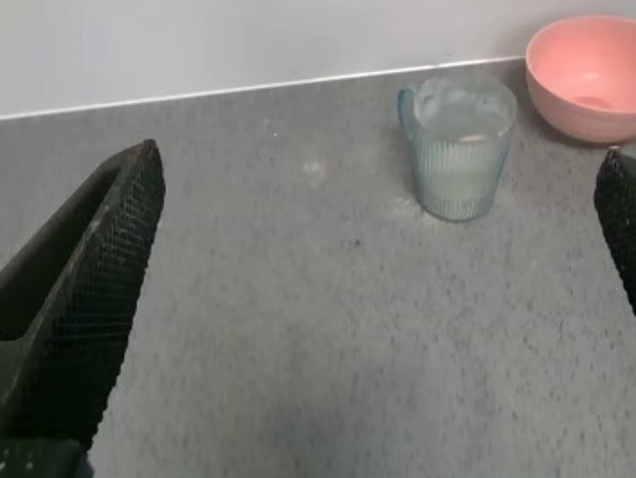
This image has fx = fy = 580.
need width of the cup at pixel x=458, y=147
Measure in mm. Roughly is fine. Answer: 77 millimeters
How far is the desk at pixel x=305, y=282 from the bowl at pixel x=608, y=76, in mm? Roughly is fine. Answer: 370 millimeters
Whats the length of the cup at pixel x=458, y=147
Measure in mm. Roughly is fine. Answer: 125 millimeters
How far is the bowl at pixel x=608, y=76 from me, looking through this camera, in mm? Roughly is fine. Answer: 586 millimeters
